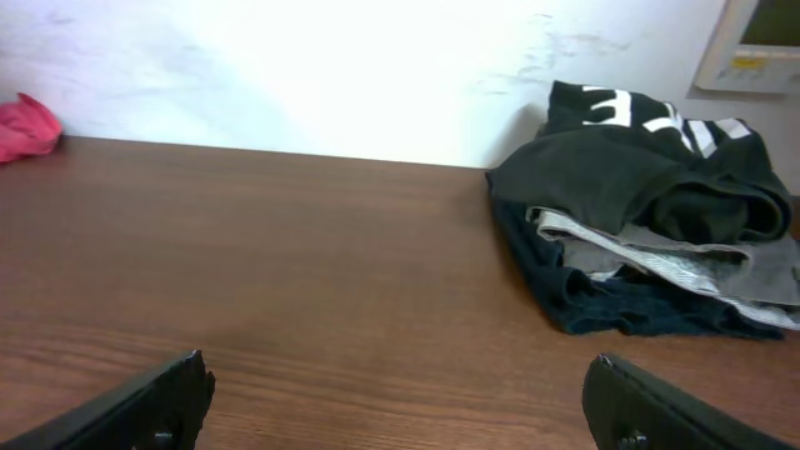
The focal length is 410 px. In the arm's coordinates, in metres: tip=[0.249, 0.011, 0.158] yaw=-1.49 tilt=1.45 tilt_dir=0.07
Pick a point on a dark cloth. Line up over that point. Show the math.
Dark cloth: at (638, 305)
Spot straight below the gripper: below the picture
Error right in the picture ≈ 0.208 m
Error up in the picture ≈ 0.191 m
Picture right, in the arm's axes = (cos(yaw), sin(yaw)) = (cos(-1.49), sin(-1.49)) = (0.081, -0.997)
Picture up, in the arm's axes = (-sin(yaw), cos(yaw)) = (0.997, 0.081)
Move = error right · picture right + error up · picture up = 0.208 · (0.081, -0.997) + 0.191 · (0.997, 0.081) = (0.207, -0.192) m
Target = tip + move = (0.249, 0.011) + (0.207, -0.192) = (0.456, -0.181) m
Distance to move = √(0.207² + (-0.192)²) = 0.282 m
Lined up before moving (within 0.02 m)? 0.282 ≥ 0.02, so no
